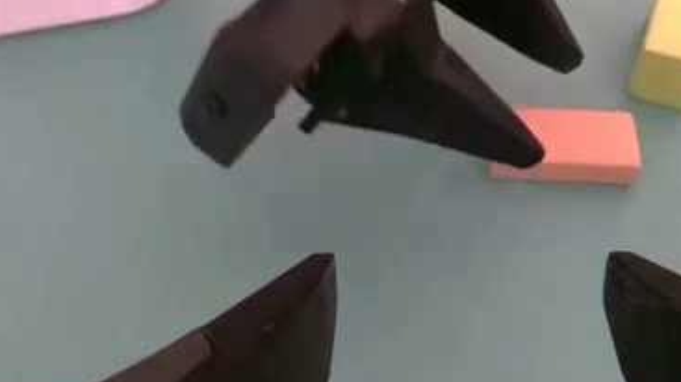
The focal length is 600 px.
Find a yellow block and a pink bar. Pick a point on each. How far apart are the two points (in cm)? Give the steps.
Yellow block: pixel (674, 65), depth ≈ 26.5 cm
Pink bar: pixel (587, 136), depth ≈ 25.2 cm
Gap across the image ≈ 5.3 cm
Depth gap = 26.5 - 25.2 = 1.3 cm
Straight-line distance = sqrt(gap across the image^2 + depth gap^2) = sqrt(5.3^2 + 1.3^2) = 5.5 cm
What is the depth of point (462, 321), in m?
0.22
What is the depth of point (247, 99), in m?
0.15
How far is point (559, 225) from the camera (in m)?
0.24
